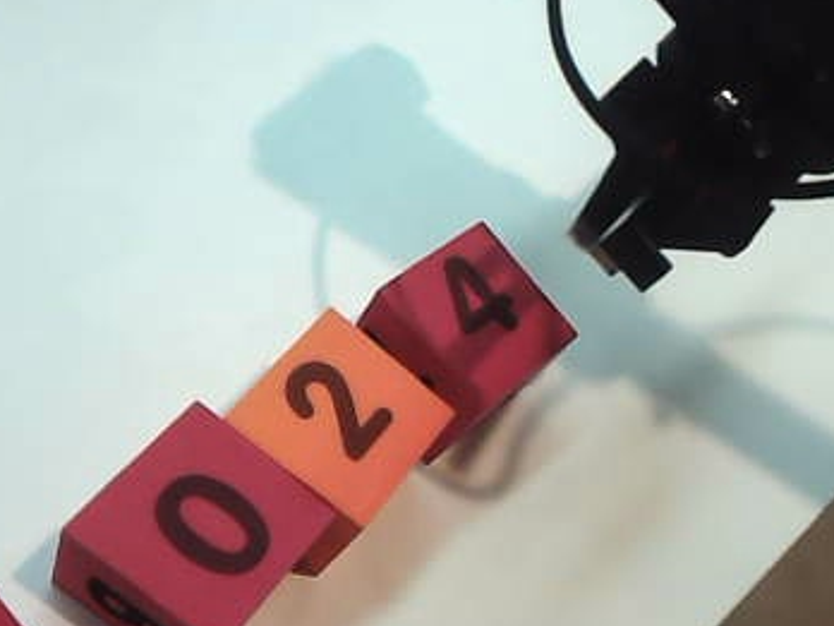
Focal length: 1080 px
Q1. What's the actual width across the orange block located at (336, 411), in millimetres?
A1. about 48 millimetres

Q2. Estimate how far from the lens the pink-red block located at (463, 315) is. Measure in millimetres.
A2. about 337 millimetres

